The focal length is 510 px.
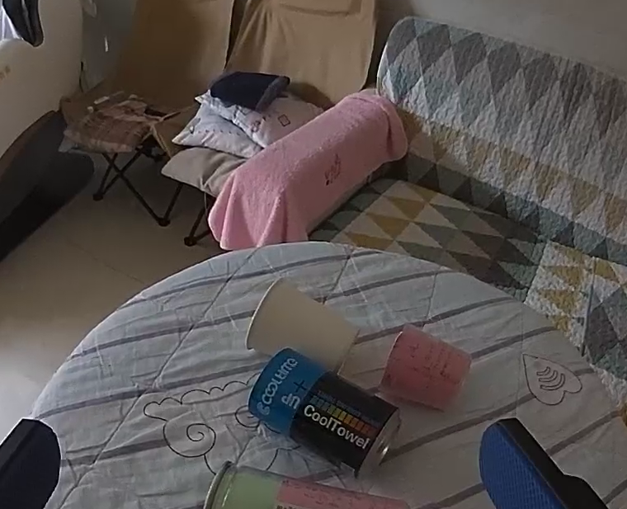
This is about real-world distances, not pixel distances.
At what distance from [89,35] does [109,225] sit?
1.157 meters

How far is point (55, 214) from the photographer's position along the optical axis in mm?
1896

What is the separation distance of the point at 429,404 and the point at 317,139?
0.869 meters

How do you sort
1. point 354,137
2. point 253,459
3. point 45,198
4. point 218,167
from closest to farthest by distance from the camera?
point 253,459
point 354,137
point 218,167
point 45,198

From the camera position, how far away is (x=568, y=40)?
4.093ft

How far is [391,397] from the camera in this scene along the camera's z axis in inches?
17.60

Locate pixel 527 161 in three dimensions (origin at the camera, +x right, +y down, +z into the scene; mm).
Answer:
(579, -253, 1272)

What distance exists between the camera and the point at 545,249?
1242mm

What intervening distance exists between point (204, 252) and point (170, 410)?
136.2 cm

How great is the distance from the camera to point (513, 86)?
125.6 centimetres

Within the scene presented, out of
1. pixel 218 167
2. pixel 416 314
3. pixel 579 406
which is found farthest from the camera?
pixel 218 167

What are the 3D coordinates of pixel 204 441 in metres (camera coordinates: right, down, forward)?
(-0.090, 0.157, 0.399)

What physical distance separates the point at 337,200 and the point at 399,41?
0.542 metres

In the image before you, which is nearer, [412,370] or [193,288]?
[412,370]

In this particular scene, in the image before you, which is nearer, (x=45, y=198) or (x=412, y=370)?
(x=412, y=370)

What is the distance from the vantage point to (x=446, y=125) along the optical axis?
134.8 centimetres

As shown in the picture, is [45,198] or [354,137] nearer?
[354,137]

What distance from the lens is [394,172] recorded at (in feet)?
4.824

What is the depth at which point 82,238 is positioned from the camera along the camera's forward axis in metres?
1.788

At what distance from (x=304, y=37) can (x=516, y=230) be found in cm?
91.9

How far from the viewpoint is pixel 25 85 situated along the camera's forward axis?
4.998 ft

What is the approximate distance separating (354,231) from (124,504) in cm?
94.9

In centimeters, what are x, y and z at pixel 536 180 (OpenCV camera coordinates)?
(60.4, -20.2, 127.2)
